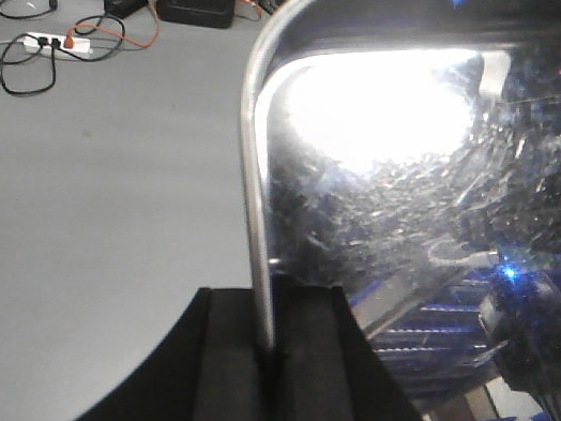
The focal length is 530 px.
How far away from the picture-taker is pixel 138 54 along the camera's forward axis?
1.90 meters

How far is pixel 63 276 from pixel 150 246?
0.745ft

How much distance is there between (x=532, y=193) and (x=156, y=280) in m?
1.28

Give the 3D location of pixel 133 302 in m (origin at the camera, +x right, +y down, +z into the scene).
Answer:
(-0.363, 0.226, 1.324)

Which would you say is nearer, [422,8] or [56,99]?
[422,8]

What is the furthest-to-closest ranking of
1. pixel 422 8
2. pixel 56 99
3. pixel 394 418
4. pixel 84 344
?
pixel 56 99, pixel 84 344, pixel 422 8, pixel 394 418

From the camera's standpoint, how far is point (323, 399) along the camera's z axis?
0.283 feet

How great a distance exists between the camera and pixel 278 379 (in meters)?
0.10

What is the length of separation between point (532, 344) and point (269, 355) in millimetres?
178

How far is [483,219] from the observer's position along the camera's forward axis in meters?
0.18

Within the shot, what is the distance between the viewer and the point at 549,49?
18.3 centimetres

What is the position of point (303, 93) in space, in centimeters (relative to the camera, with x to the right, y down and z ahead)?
(0.7, -3.5, 15.7)

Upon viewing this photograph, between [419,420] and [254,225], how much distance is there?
0.186ft

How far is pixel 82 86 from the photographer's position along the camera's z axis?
67.56 inches

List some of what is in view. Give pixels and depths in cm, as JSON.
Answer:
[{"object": "silver tray", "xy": [380, 117], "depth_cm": 16.4}]

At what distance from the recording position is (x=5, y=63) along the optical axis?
1688 mm

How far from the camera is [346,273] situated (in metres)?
0.16

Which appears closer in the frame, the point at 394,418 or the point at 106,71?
the point at 394,418
